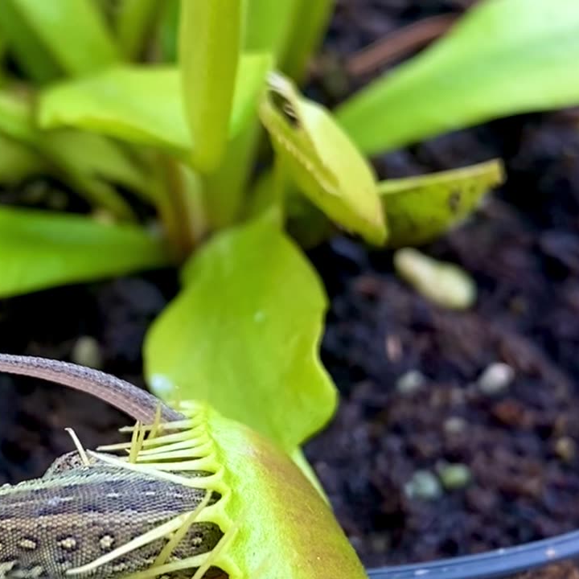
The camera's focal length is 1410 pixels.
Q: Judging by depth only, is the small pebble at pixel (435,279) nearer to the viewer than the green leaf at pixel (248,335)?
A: No
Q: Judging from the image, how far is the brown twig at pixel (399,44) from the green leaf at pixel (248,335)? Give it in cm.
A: Approximately 7.4 centimeters
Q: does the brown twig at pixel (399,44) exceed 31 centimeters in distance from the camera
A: No
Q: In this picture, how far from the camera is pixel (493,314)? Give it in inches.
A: Approximately 6.3 inches
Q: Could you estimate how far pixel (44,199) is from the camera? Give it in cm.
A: Approximately 17.3 centimeters
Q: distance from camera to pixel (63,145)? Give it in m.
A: Approximately 0.156 meters
